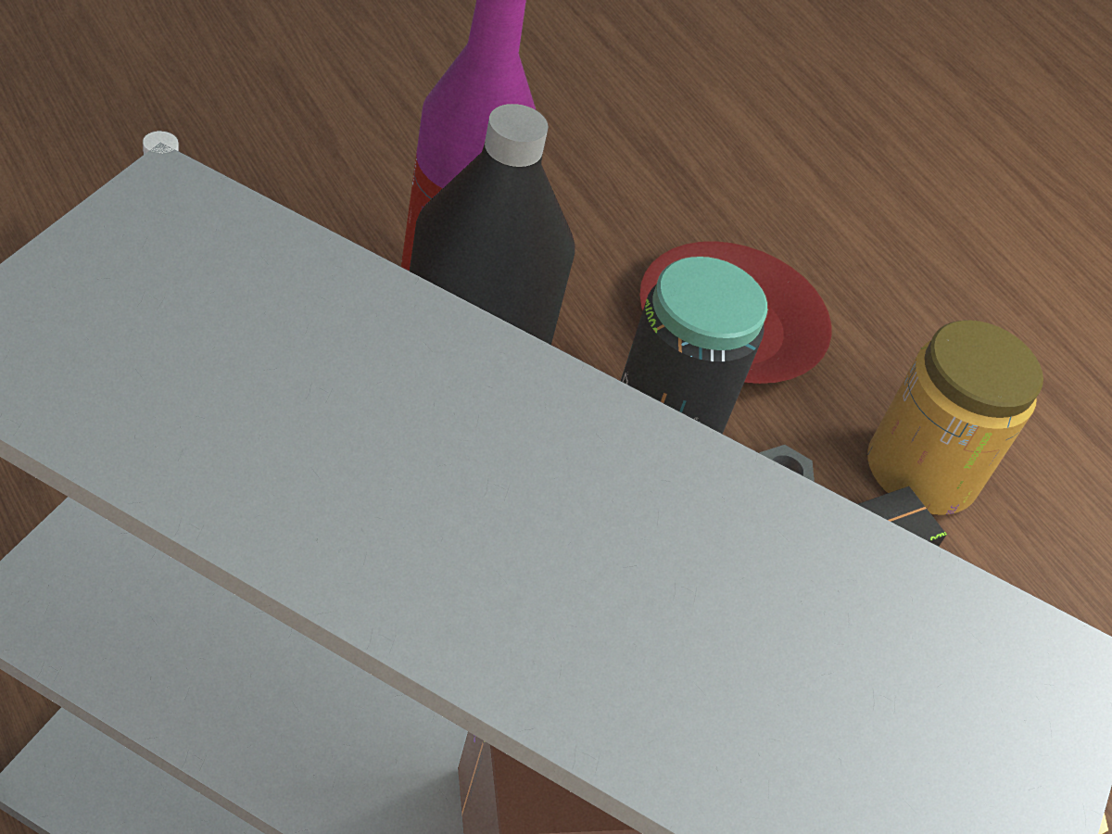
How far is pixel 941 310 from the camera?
3.816 feet

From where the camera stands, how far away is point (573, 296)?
43.17 inches

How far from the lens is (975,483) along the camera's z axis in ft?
3.243

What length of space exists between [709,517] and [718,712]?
8.1cm

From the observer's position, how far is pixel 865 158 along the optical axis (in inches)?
50.38

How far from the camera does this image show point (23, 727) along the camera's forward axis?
0.793m

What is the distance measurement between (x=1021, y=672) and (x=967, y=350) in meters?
0.479

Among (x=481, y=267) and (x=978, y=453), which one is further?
(x=978, y=453)

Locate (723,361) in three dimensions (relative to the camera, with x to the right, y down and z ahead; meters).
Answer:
(0.105, -0.034, 0.891)

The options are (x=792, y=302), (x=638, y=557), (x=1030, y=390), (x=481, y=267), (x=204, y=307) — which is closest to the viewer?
(x=638, y=557)

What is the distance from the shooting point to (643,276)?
3.692 ft

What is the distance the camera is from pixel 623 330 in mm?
1082

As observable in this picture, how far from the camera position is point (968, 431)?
943 mm

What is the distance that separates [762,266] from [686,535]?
0.647 metres

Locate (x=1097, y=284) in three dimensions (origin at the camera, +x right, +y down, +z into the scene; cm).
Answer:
(46.4, -11.4, 122.3)

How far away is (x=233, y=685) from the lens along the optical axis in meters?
0.635

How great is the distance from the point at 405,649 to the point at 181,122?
2.581 feet

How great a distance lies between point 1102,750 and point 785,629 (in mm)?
115

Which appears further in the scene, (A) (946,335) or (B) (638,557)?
(A) (946,335)

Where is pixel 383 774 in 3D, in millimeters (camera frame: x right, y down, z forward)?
(-75, 155, 620)

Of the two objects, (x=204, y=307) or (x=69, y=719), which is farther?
(x=69, y=719)

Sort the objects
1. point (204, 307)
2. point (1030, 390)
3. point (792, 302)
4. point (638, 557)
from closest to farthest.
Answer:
point (638, 557) < point (204, 307) < point (1030, 390) < point (792, 302)

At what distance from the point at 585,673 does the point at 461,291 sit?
0.321 m
